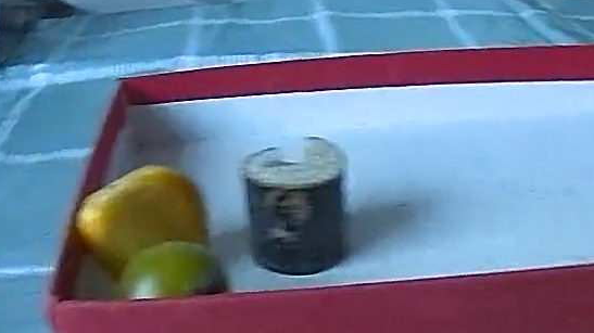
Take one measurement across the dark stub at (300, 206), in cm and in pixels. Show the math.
Real size ≈ 3.2 cm
Endpoints: (245, 206), (343, 206)
Size in the image = 343 − 245 = 98 px
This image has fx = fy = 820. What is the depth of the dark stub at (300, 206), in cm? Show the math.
Depth = focal length × real size / size in the image = 820 × 3.2 / 98 = 26.8 cm
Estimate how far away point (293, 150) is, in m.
0.28
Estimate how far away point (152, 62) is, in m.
0.48
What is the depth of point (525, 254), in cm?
28.8
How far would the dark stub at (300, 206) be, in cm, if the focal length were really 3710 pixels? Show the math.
Depth = focal length × real size / size in the image = 3710 × 3.2 / 98 = 121.1 cm
